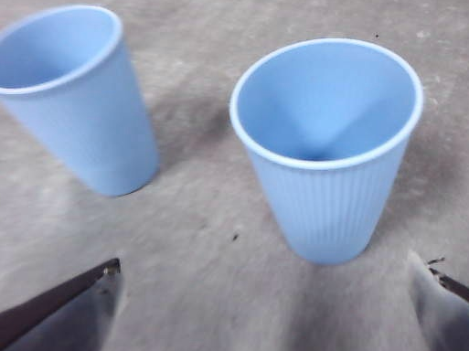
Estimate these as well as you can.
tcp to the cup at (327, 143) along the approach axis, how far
12.7 cm.
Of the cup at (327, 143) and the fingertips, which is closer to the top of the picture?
The cup at (327, 143).
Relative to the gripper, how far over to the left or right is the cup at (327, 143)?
Right: 3.5 cm.
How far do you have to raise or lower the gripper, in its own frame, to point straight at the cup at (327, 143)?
Up: 1.0 cm.
